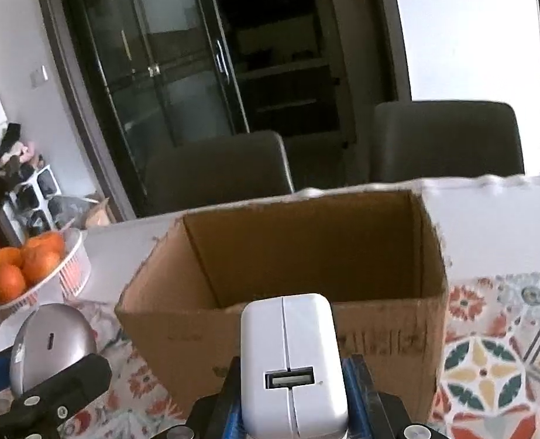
From where this photo was taken, how far away is the white USB charger block at (294, 374)? Round it.
About 9 cm

Need the camera-distance difference: the surface at (127, 218) minus the surface at (186, 64). Round it.
About 38 cm

What is the depth value of the surface at (211, 235)? Round it.
About 36 cm

Measure the straight-line distance from the white USB charger block at (294, 374) to the surface at (186, 64). Round it.
About 169 cm

What is the distance between the surface at (127, 218) and the surface at (329, 411), measured point to point? Round it.
About 201 cm

How much distance separates the camera from the surface at (21, 405)? Round it.
About 9 cm

Tell me if the surface at (329, 411) is nearer to the camera than 5 cm. Return a boolean.
False

Range to the surface at (235, 171)? Round it.
About 78 cm

